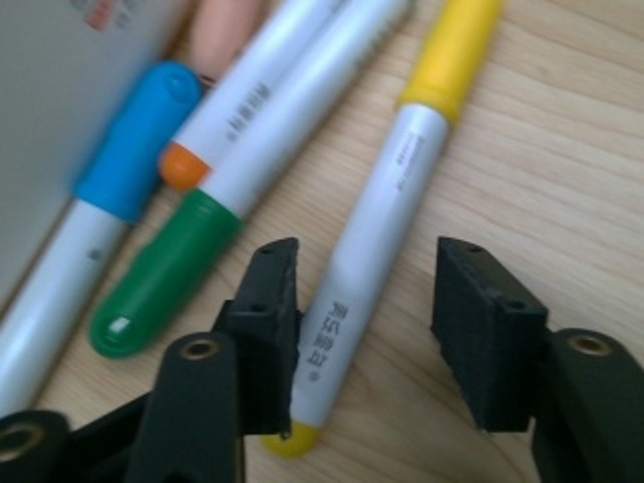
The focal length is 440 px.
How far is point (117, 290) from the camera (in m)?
0.108
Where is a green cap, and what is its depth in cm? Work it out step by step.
Location: (174, 260)
Edge pixels: (105, 354), (218, 203)
Span in the image = √((218 − 105)² + (354 − 203)²) = 189 px
Real span ≈ 4.6 cm
Depth = focal length × real span ÷ span in the image = 440 × 4.6 ÷ 189 = 10.7 cm
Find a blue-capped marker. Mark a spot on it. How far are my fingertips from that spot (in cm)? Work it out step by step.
Where the fingertips would meet: at (363, 267), depth ≈ 11.2 cm
Blue-capped marker: at (117, 184), depth ≈ 11.6 cm
Ahead = object depth − fingertip depth = 11.6 − 11.2 = 0.4 cm
Right of the fingertips ≈ -6.5 cm
Down from the fingertips ≈ -2.2 cm
Total distance = √(ahead² + right² + down²) = √(0.4² + (-6.5)² + (-2.2)²) = 6.9 cm
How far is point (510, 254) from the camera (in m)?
0.114
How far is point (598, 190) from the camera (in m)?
0.115
